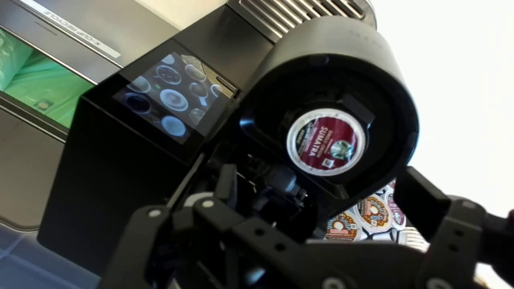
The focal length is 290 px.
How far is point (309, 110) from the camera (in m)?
0.188
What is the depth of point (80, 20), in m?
0.379
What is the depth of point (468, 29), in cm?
40.3
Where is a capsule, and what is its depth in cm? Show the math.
Pixel: (326, 142)
Edges: (286, 142), (366, 142)
Span in pixels = 366 - 286 = 80 px
True span ≈ 5.1 cm
Depth = focal length * true span / span in pixels = 290 * 5.1 / 80 = 18.5 cm
